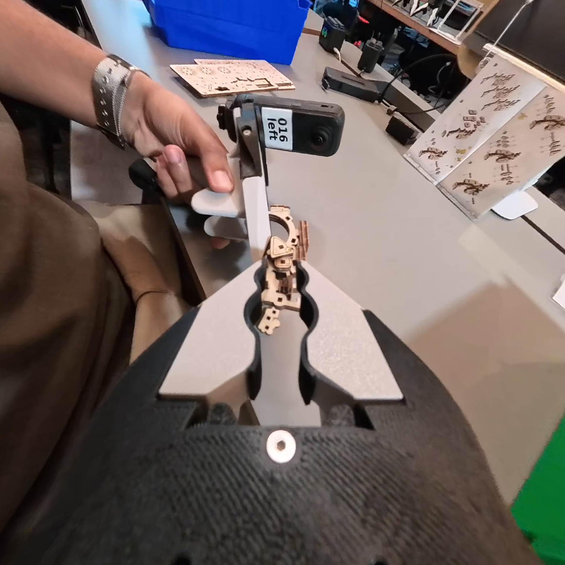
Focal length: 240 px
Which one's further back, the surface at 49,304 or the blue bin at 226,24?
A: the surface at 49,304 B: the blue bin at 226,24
B: the blue bin at 226,24
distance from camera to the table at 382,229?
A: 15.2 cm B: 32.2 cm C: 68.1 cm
B: 32.2 cm
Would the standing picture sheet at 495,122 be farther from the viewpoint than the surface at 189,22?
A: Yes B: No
B: No
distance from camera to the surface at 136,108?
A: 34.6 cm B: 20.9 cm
B: 20.9 cm
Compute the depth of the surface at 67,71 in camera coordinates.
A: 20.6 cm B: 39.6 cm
A: 20.6 cm
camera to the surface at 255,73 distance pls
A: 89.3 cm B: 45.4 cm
B: 45.4 cm
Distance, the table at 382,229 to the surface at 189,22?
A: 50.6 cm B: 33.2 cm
A: 50.6 cm
